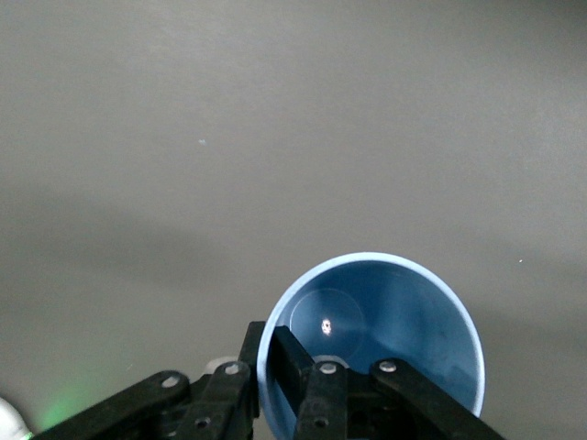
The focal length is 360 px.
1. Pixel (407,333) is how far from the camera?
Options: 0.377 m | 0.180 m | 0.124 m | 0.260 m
0.180 m
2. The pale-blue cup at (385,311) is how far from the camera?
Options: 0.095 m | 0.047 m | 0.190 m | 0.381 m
0.190 m
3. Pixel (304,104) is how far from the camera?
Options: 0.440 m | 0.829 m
0.440 m
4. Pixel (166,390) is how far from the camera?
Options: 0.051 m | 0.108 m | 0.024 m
0.108 m
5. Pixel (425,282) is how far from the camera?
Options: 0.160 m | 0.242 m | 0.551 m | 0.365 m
0.160 m
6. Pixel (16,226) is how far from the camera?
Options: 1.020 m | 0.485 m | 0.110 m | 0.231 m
0.485 m
